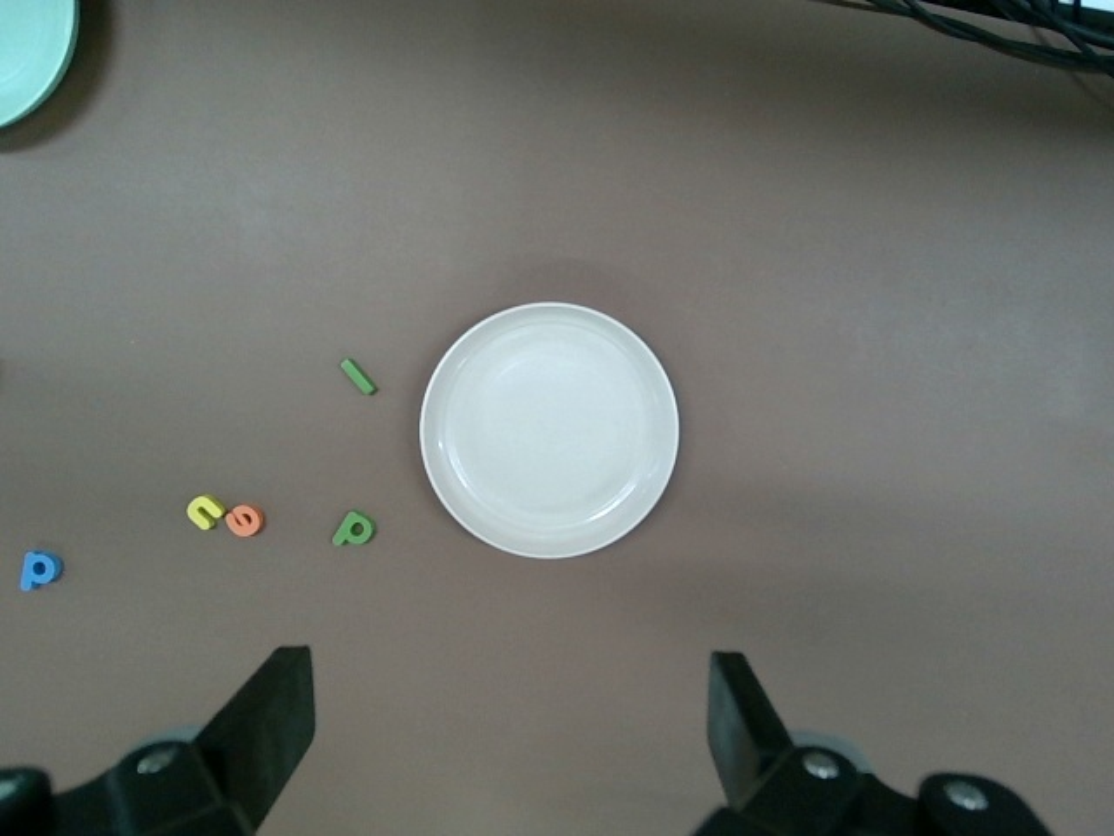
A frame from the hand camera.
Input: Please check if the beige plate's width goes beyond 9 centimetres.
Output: Yes
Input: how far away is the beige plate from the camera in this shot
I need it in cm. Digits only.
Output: 53.8
